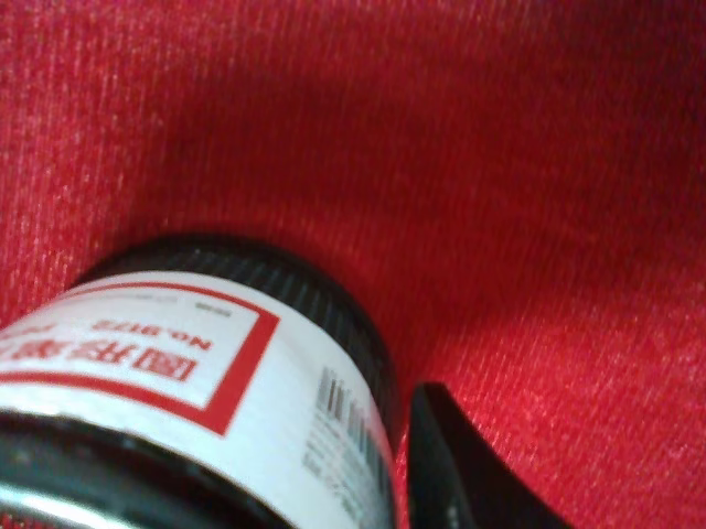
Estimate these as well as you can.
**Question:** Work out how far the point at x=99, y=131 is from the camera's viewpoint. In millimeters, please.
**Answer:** I'd estimate 139 mm.

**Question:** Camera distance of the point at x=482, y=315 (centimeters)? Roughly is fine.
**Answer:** It's about 15 cm away.

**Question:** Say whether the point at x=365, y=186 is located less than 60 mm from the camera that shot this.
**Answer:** no

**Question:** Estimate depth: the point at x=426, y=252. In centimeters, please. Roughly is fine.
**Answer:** Estimated at 15 cm.

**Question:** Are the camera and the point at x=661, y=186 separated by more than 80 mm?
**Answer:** yes

